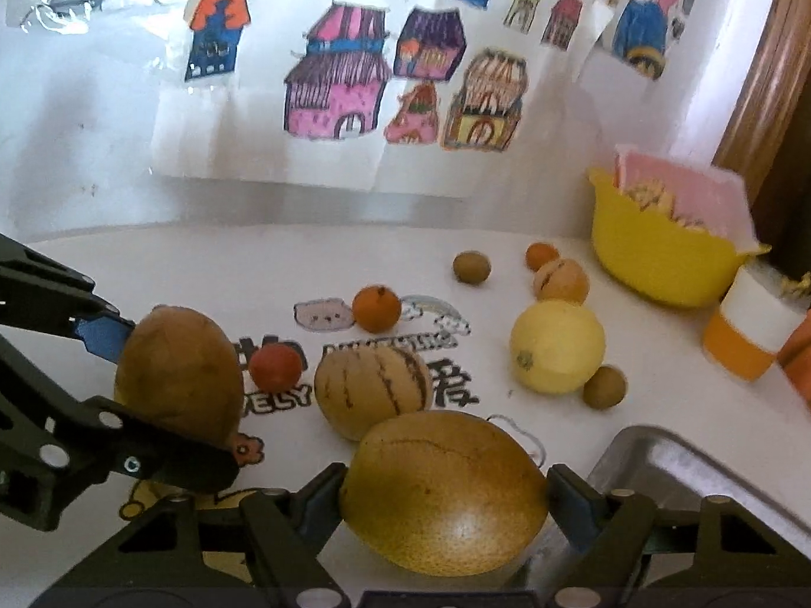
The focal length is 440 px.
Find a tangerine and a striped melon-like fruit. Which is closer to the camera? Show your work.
Tangerine: pixel (377, 308), depth ≈ 24.9 cm
Striped melon-like fruit: pixel (373, 390), depth ≈ 16.9 cm
Comparison: 16.9 < 24.9
Closer to the camera: striped melon-like fruit
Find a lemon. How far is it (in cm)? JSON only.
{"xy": [555, 347], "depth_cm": 23.2}
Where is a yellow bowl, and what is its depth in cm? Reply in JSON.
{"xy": [650, 254], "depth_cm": 38.0}
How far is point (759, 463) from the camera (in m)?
0.272
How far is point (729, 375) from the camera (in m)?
0.362
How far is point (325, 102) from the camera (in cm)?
27.6
